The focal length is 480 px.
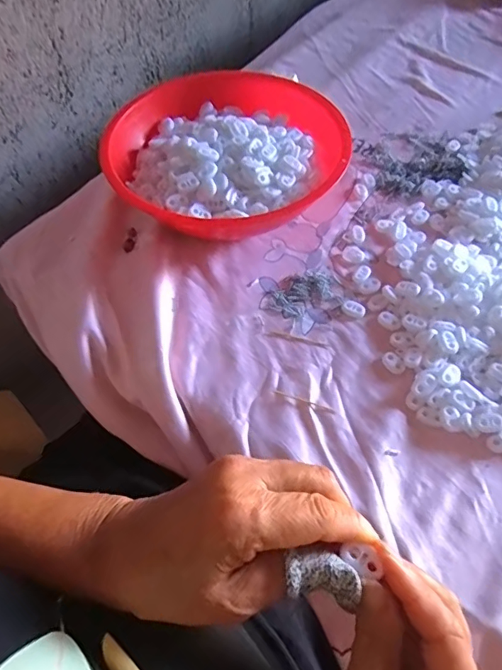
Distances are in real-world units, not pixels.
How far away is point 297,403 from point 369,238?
21.1cm

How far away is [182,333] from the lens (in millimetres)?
451

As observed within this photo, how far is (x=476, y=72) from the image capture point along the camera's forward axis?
2.296 feet

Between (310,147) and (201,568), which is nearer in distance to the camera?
(201,568)

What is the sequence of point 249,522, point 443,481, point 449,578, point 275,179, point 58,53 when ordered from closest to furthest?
point 249,522
point 449,578
point 443,481
point 275,179
point 58,53

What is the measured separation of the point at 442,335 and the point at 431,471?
12.1 cm

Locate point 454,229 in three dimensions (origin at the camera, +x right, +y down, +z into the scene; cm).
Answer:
(21.5, -11.2, 50.8)

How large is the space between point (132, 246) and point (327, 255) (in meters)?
0.207

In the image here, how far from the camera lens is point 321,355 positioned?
43.7 centimetres

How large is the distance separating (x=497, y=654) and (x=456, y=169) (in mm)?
479

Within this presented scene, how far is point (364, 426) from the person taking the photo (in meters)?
0.395

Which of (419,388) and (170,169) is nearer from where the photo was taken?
(419,388)

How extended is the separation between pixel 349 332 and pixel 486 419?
0.447 ft

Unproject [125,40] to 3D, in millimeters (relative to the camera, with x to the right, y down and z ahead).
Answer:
(-190, -444, 725)

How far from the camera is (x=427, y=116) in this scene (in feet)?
2.054

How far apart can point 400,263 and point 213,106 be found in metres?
0.289

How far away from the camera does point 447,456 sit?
0.383 m

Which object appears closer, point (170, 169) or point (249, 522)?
point (249, 522)

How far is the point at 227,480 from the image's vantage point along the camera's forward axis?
0.737 ft

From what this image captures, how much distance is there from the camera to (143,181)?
488 millimetres

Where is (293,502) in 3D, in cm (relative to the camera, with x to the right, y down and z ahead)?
(2.0, 8.0, 22.8)

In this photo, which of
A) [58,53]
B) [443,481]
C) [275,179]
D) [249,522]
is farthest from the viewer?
[58,53]

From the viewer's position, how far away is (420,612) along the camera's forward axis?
22.1cm
